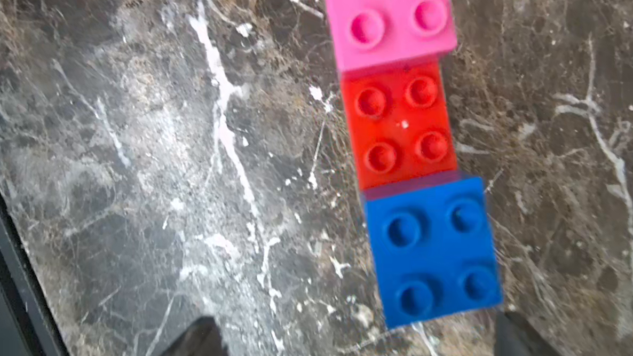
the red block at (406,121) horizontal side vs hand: Right
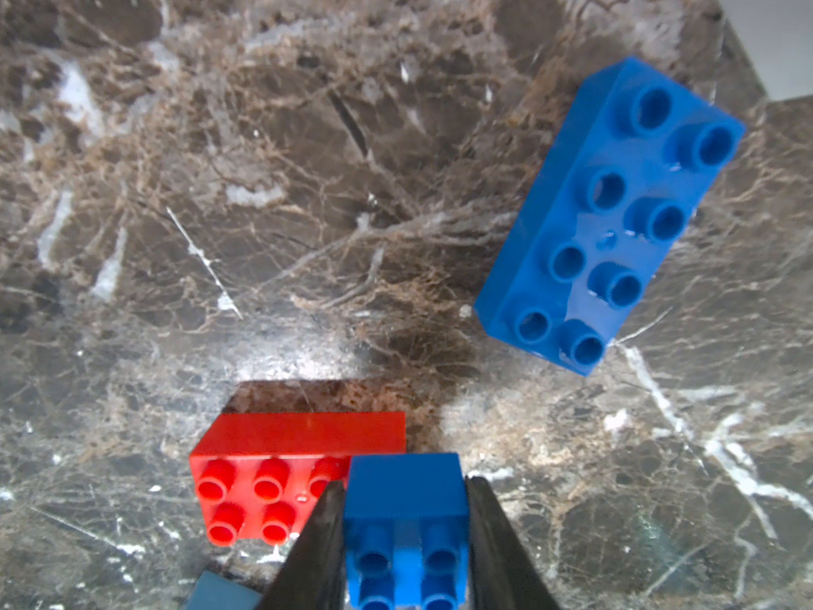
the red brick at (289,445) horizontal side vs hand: Left
